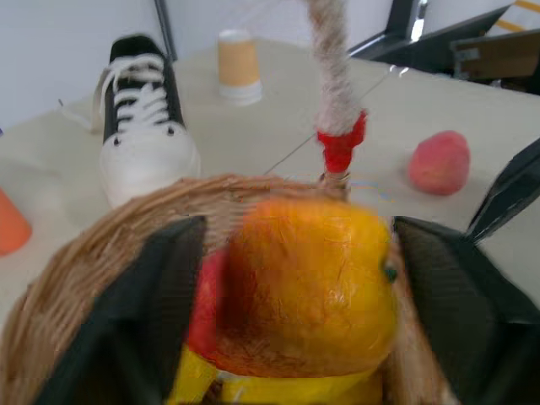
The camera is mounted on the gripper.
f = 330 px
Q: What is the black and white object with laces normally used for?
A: Wearing on a foot
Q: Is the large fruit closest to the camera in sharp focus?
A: No, it looks blurry.
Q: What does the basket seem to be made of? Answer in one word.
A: Wicker
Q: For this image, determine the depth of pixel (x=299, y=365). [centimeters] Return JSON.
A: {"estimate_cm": 9.0}
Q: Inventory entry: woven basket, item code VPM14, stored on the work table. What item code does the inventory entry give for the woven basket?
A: The item code given for the woven basket is VPM14.
